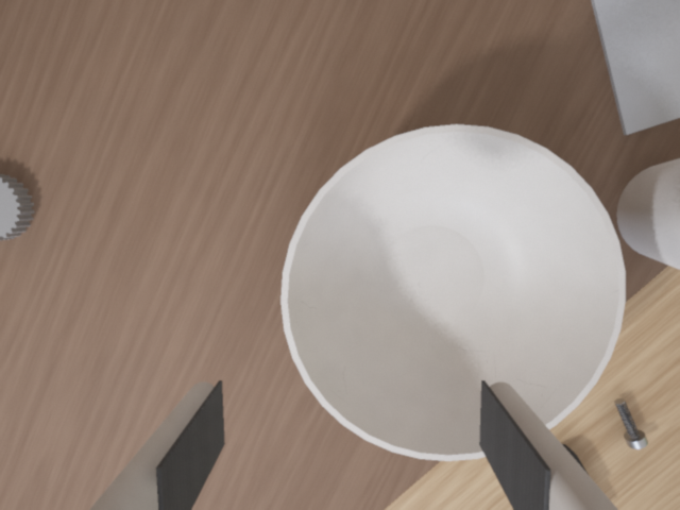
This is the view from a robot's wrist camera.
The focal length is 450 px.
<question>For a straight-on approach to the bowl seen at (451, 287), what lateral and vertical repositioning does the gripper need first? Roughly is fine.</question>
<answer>Just 2 inches to the right and 0 inches up.</answer>
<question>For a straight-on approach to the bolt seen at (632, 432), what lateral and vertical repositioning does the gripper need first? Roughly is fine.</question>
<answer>Just 7 inches to the right and 3 inches down.</answer>
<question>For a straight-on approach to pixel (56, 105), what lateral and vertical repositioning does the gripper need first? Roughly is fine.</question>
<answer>Just 7 inches to the left and 4 inches up.</answer>
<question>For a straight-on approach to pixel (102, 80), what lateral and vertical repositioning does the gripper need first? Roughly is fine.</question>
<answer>Just 5 inches to the left and 5 inches up.</answer>
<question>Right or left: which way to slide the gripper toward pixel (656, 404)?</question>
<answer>Should be right.</answer>
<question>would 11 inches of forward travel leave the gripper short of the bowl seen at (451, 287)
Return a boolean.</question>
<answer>false</answer>
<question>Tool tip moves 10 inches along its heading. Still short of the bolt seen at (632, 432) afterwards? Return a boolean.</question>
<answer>false</answer>
